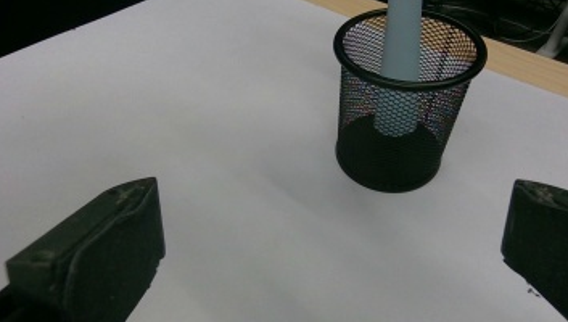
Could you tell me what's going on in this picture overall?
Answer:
A robot's dark gripper fingers reach in from the lower left and right over a white surface. Beyond them stands a round black mesh holder with a pale blue-grey, rod-like object in it. A strip of light wood and some dark clutter are visible behind it at the top right.
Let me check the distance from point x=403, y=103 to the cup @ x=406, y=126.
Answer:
Around 2.0 centimetres
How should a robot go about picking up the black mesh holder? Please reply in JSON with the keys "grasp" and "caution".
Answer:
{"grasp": "Close the fingers gently around opposite sides of the mesh wall, or pinch the rim from above", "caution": "Use light force so the mesh doesn't bend, and keep it upright so its contents don't fall out"}
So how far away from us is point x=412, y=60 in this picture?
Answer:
Around 22.1 centimetres
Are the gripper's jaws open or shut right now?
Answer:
They're open.
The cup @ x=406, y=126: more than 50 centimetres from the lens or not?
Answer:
No
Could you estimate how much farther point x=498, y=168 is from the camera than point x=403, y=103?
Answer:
Around 6.7 centimetres
